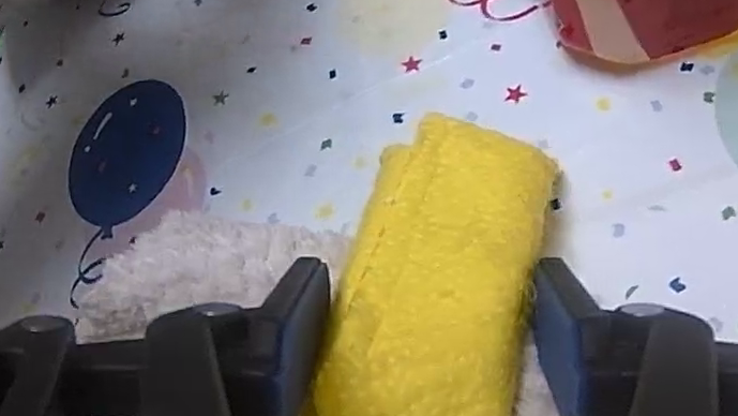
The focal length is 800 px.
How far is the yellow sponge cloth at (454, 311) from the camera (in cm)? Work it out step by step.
Physical size ~ 3.2 cm
Opposite edges: (343, 275), (522, 333)
Apparent size = sqrt((522 - 343)**2 + (333 - 275)**2) = 188 px
Distance from the camera = focal length * physical size / apparent size = 800 * 3.2 / 188 = 13.6 cm
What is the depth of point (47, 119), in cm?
25.2
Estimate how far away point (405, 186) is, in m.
0.147
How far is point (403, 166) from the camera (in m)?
0.151
